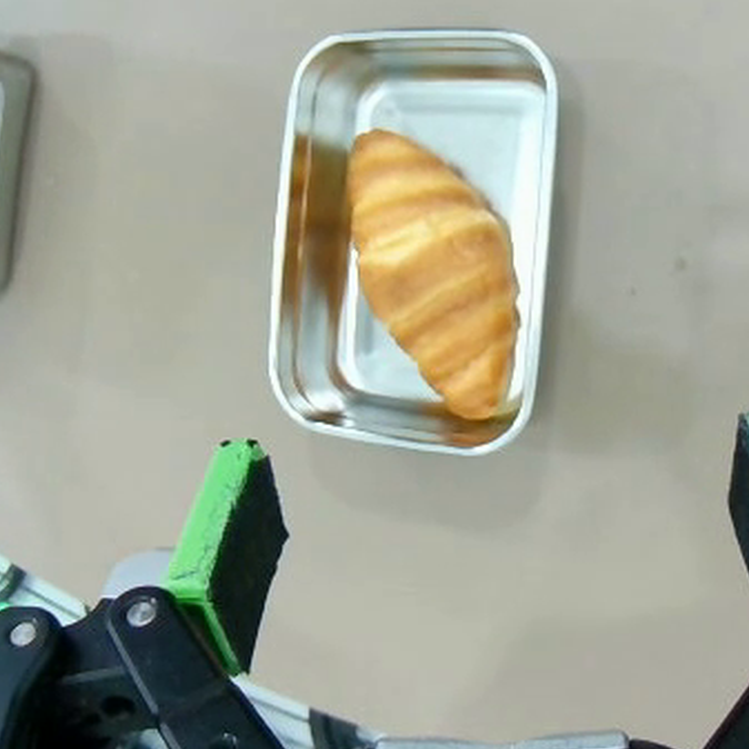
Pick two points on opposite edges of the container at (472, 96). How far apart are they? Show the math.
Actual size: about 19.0 cm
Edge pixels: (396, 445), (427, 32)
Size in the image = sqrt((427 - 396)^2 + (445 - 32)^2) = 414 px
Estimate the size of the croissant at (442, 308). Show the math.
Actual size: about 12.9 cm
Edge pixels: (414, 144), (462, 417)
Size in the image = sqrt((462 - 414)^2 + (417 - 144)^2) = 277 px
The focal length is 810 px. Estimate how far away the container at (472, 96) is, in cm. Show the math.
Distance = focal length * actual size / size in the image = 810 * 19.0 / 414 = 37.2 cm
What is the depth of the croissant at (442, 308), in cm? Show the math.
Distance = focal length * actual size / size in the image = 810 * 12.9 / 277 = 37.7 cm
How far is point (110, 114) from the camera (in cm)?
46.1
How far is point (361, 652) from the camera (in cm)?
41.0
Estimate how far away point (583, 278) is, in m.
0.378
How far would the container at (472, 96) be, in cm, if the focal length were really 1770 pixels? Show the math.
Distance = focal length * actual size / size in the image = 1770 * 19.0 / 414 = 81.2 cm
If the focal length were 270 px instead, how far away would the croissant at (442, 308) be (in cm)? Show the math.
Distance = focal length * actual size / size in the image = 270 * 12.9 / 277 = 12.6 cm
